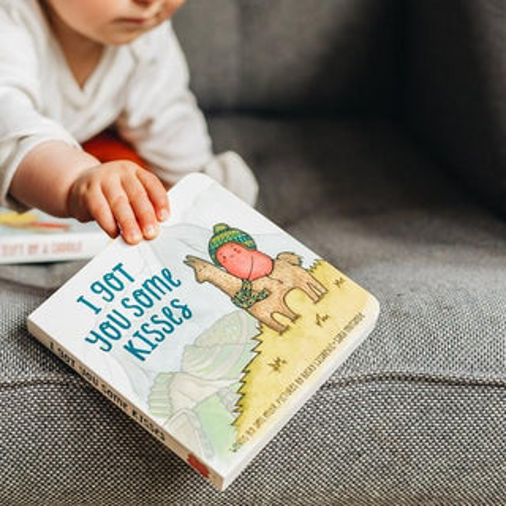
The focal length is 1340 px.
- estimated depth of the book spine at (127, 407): 87.7 centimetres
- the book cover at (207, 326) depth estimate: 90.7 centimetres
